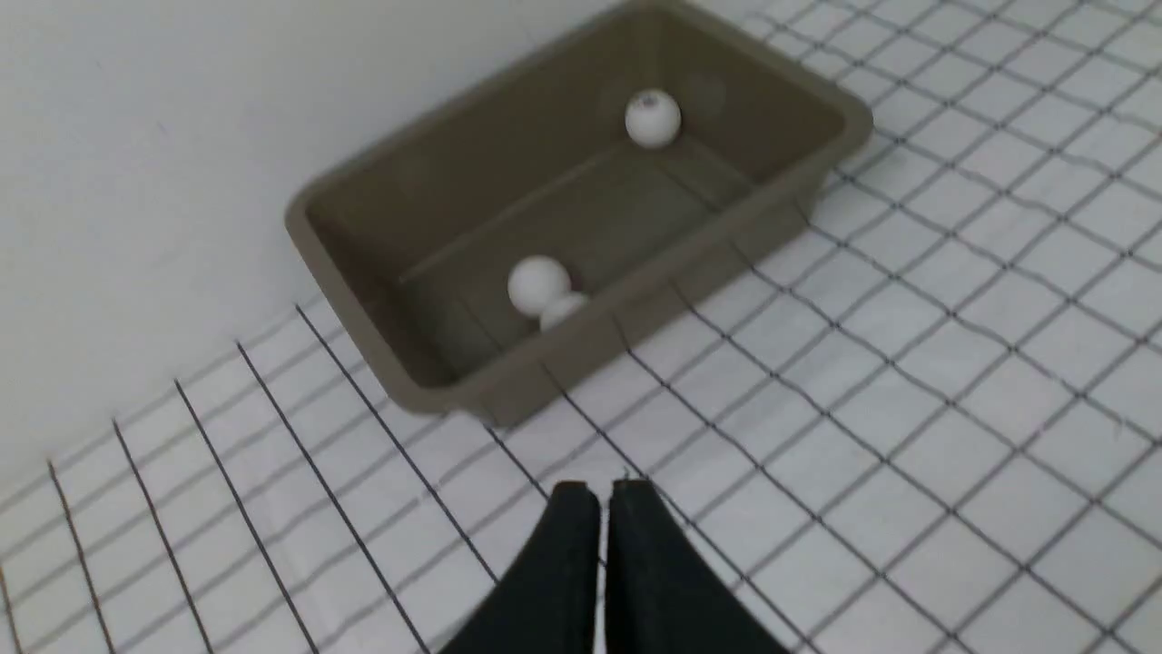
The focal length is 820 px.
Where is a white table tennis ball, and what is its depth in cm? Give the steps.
Position in the image: (651, 112)
Opposite edges: (653, 89), (653, 148)
Size in pixels = 148 - 89 = 59 px
Physical size ≈ 4.1 cm
Depth = focal length × physical size / size in pixels = 820 × 4.1 / 59 = 57.0 cm
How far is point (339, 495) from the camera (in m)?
0.51
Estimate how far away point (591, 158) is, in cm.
61.1
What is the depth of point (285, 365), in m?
0.58
